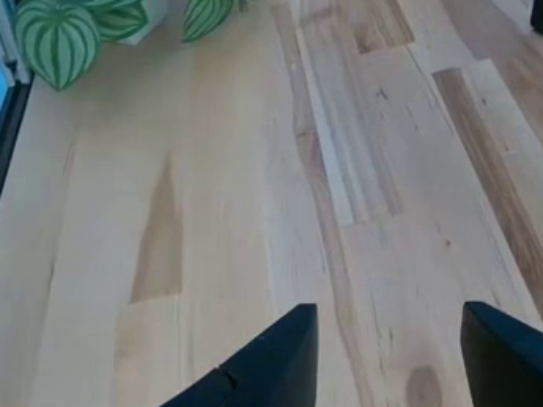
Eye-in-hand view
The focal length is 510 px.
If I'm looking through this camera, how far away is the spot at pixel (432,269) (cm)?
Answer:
Around 26.5 cm.
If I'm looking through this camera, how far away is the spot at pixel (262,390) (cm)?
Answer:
Around 6.7 cm.
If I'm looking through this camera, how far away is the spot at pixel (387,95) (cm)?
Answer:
Around 35.7 cm.
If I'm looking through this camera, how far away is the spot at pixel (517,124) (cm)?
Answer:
Around 31.1 cm.
